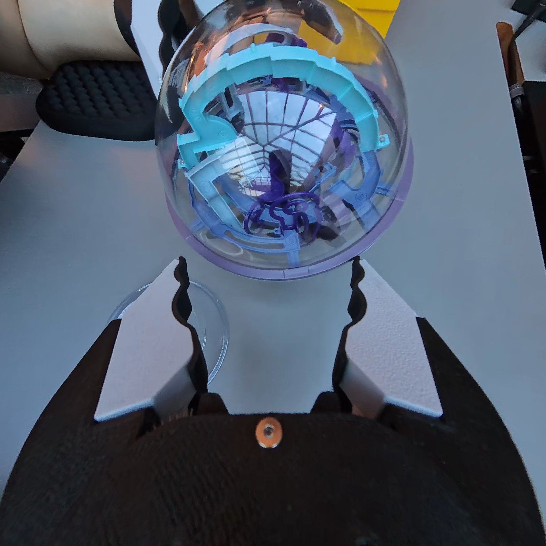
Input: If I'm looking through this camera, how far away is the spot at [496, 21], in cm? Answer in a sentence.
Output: It's 32.0 centimeters away.
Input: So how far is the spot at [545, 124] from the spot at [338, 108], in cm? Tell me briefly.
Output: About 34.5 centimeters apart.
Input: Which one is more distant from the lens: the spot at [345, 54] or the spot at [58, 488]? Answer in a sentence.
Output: The spot at [345, 54] is the farther one.
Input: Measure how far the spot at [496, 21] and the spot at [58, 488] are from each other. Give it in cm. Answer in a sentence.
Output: I get 59.7 centimeters.
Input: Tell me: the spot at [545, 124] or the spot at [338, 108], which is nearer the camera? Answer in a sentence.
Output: I'd say the spot at [338, 108].
